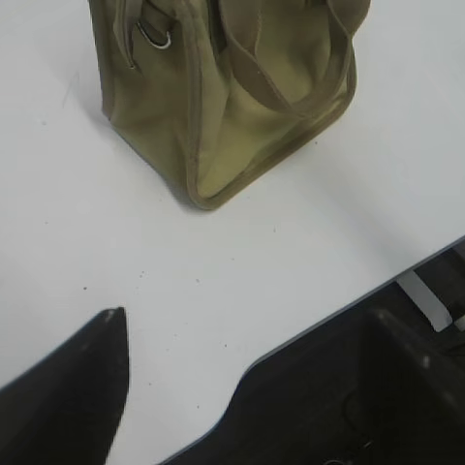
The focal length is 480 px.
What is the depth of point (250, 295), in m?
0.364
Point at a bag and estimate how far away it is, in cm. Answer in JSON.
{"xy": [218, 87], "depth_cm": 34.1}
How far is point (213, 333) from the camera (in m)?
0.344
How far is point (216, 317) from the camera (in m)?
0.352
